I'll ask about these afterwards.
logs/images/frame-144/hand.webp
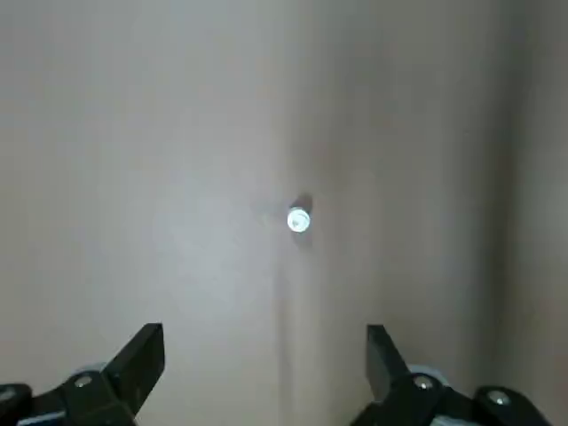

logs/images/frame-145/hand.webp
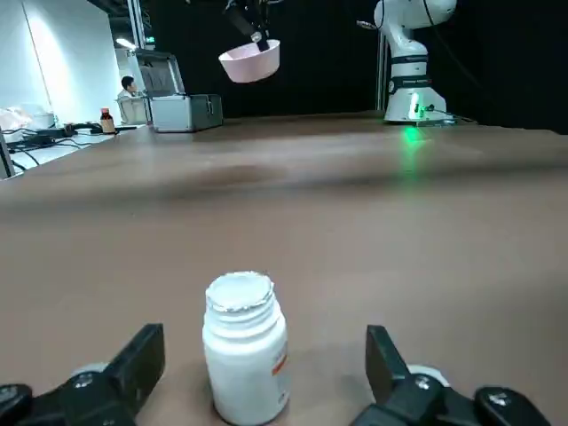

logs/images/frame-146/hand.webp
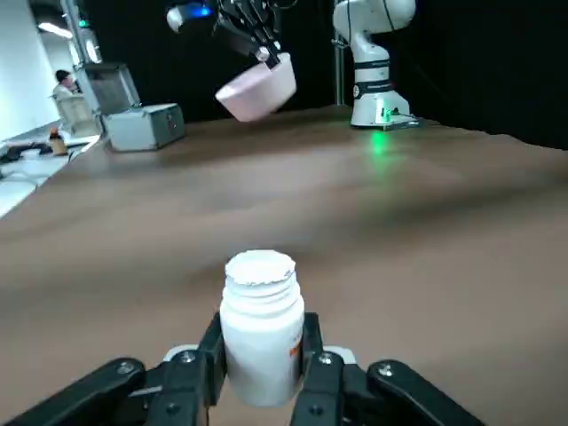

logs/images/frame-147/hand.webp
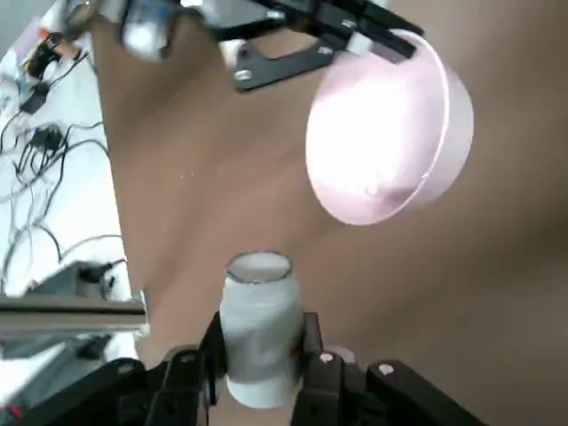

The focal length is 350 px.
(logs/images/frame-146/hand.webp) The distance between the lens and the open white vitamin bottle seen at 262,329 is 0.12 m.
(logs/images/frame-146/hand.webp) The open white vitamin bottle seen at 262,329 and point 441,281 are 0.30 m apart.
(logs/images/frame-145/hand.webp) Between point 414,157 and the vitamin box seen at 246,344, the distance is 0.57 m.
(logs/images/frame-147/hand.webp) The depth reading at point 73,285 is 0.60 m.
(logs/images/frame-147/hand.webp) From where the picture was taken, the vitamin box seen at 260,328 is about 0.12 m away.
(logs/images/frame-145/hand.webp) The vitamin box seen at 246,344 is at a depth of 0.13 m.
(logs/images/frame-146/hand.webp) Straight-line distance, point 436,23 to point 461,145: 0.44 m.
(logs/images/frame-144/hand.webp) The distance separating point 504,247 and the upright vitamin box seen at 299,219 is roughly 0.37 m.
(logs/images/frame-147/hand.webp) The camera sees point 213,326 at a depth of 0.14 m.
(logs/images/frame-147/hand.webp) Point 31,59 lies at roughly 1.05 m from the camera.
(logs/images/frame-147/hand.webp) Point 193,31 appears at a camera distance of 0.71 m.
